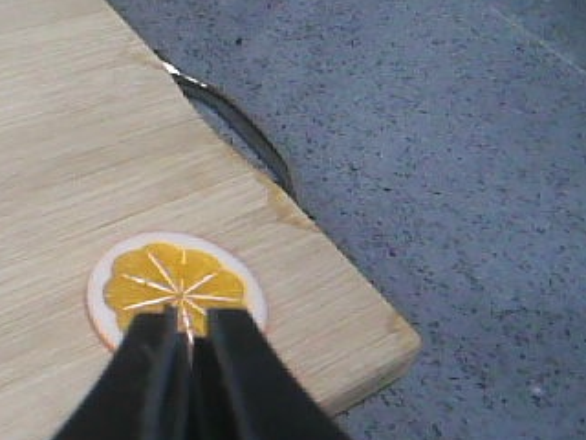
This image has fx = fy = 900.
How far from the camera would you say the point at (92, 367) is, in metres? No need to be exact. Roughly 0.27 metres.
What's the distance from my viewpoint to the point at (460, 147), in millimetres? 411 millimetres or so.
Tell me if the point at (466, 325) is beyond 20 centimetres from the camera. yes
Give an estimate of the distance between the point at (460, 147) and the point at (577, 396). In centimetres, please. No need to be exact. roughly 13 centimetres
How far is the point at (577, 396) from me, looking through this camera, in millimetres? Somewhere near 329 millimetres.
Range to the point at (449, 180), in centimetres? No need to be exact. Maybe 39 centimetres.
